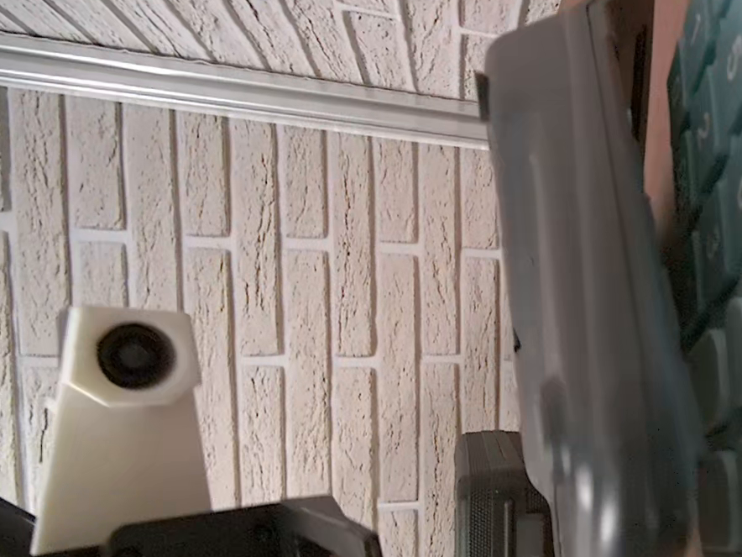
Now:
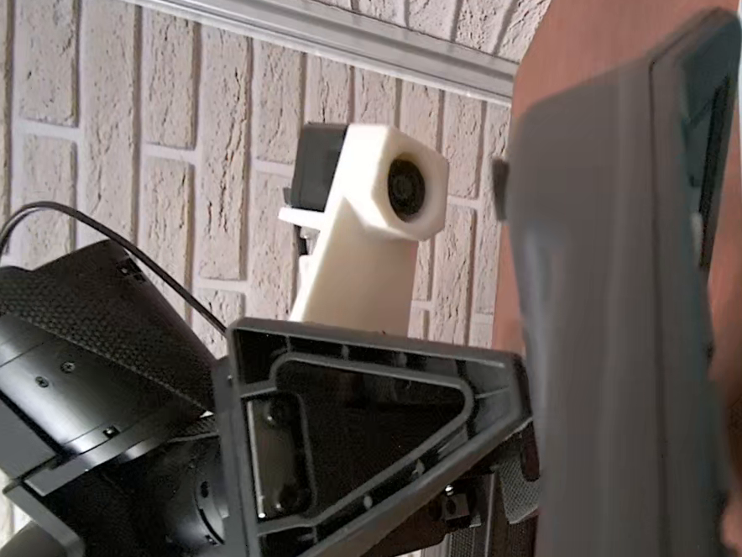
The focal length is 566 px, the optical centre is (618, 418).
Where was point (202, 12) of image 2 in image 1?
[228, 107]
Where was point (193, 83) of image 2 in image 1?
[224, 174]
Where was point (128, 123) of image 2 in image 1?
[169, 219]
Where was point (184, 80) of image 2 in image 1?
[216, 172]
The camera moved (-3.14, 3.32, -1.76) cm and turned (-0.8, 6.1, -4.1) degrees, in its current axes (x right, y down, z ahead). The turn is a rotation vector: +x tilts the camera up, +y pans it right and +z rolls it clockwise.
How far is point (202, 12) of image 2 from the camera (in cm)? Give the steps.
Match in image 1: (228, 107)
Lens distortion: small, but non-square pixels can throw off triangulation
Estimated depth ≈ 53.8 cm
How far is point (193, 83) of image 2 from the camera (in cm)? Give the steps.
Match in image 1: (224, 174)
Lens distortion: small, but non-square pixels can throw off triangulation
Estimated depth ≈ 54.9 cm
